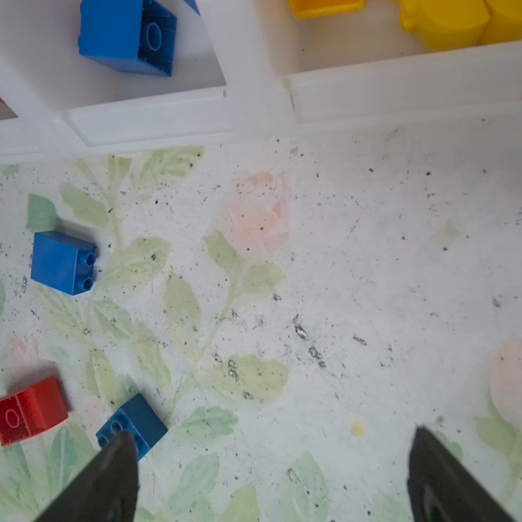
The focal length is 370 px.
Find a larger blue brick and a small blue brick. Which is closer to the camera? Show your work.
Larger blue brick: pixel (125, 24), depth ≈ 19.4 cm
Small blue brick: pixel (63, 256), depth ≈ 25.2 cm
Depths: 19.4 < 25.2
Answer: larger blue brick
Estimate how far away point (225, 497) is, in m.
0.25
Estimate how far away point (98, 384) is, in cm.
27.4
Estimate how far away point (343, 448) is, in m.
0.22
